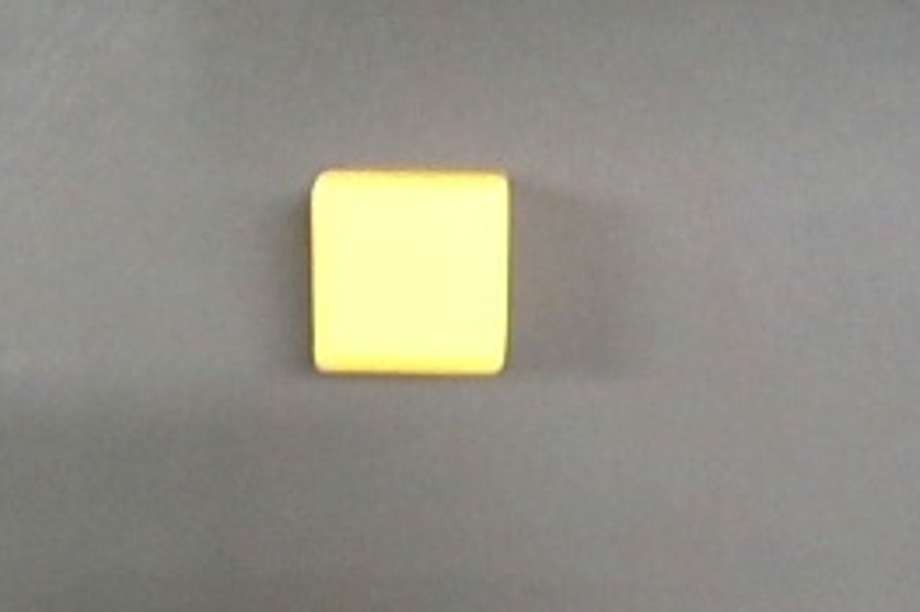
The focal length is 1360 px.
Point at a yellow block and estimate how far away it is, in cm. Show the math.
Pixel: (407, 243)
Opposite edges: (411, 173), (411, 372)
Size in the image = 372 - 173 = 199 px
Actual size ~ 5.2 cm
Depth = focal length * actual size / size in the image = 1360 * 5.2 / 199 = 35.5 cm
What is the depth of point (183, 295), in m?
0.402
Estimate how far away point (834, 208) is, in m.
0.395
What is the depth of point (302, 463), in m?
0.413
